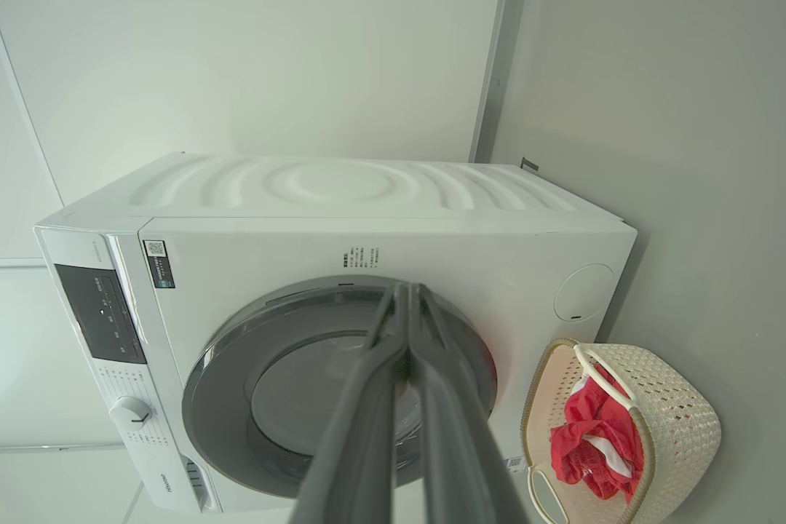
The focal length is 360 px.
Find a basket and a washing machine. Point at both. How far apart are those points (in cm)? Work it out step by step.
Basket: at (675, 417), depth ≈ 39.6 cm
Washing machine: at (228, 259), depth ≈ 41.4 cm
Difference in the image plane ≈ 54.2 cm
Depth difference = 41.4 − 39.6 = 1.8 cm
Straight-line distance = √(difference in the image plane² + depth difference²) = √(54.2² + 1.8²) = 54.2 cm
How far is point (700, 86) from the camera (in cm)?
42.9
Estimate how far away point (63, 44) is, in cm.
73.2
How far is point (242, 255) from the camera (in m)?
0.415
